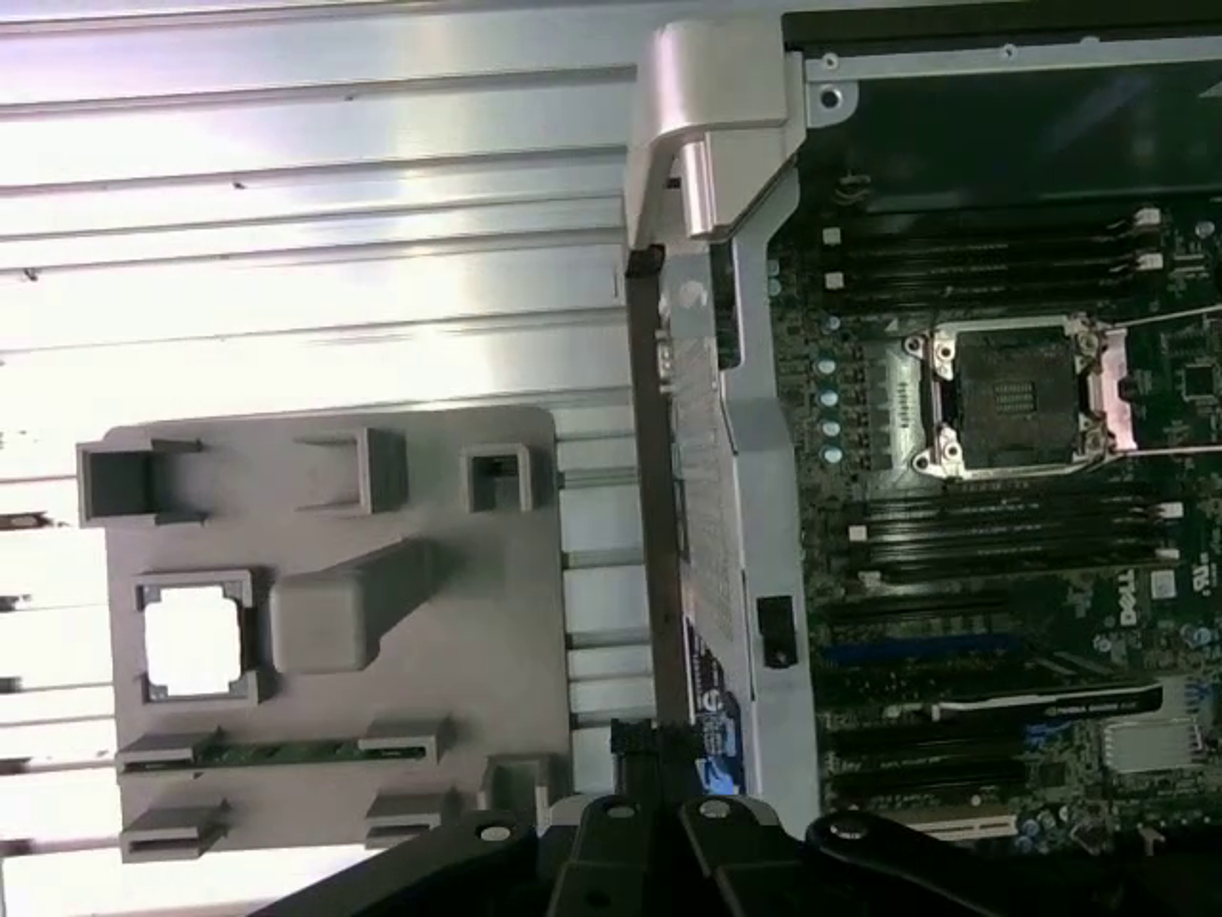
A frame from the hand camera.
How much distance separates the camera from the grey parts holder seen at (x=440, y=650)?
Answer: roughly 36.6 cm
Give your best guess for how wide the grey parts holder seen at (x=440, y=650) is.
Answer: roughly 21.7 cm
